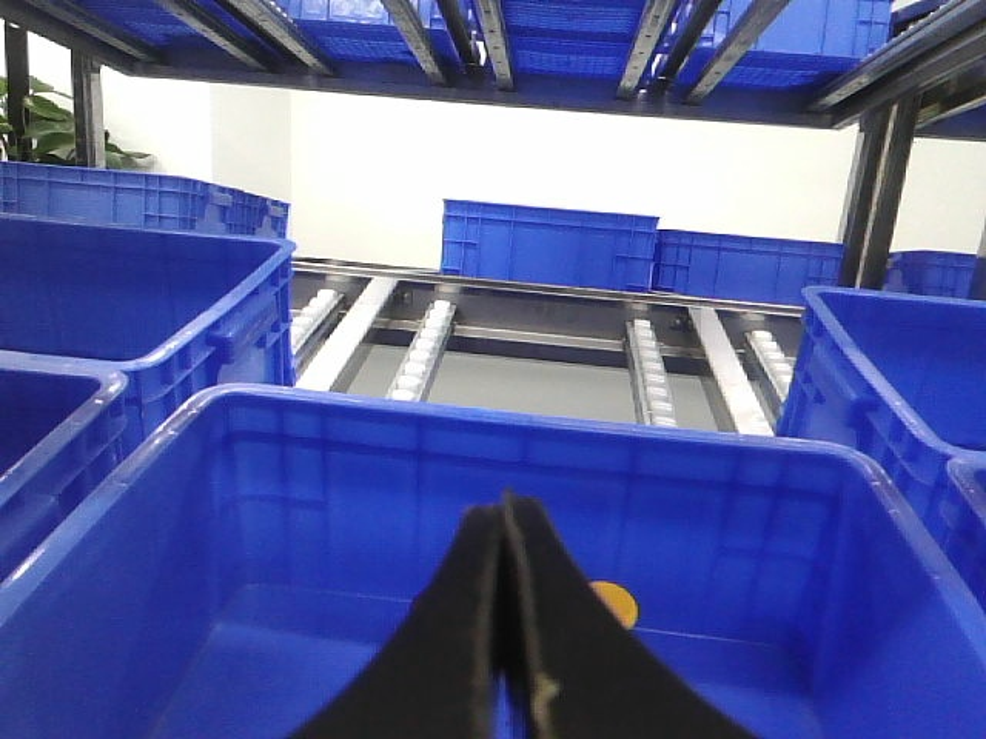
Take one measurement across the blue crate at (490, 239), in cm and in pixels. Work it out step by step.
Real size ≈ 42.6 cm
Edges: (444, 237), (653, 254)
Size in pixels = sqrt((653 - 444)^2 + (254 - 237)^2) = 210 px
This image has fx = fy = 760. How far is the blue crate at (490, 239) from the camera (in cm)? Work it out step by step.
Depth = focal length * real size / size in pixels = 760 * 42.6 / 210 = 154.2 cm
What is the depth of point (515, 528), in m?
0.10
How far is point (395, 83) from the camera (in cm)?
211.1
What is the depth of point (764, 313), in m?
1.15
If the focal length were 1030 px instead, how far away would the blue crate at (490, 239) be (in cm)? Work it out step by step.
Depth = focal length * real size / size in pixels = 1030 * 42.6 / 210 = 208.9 cm
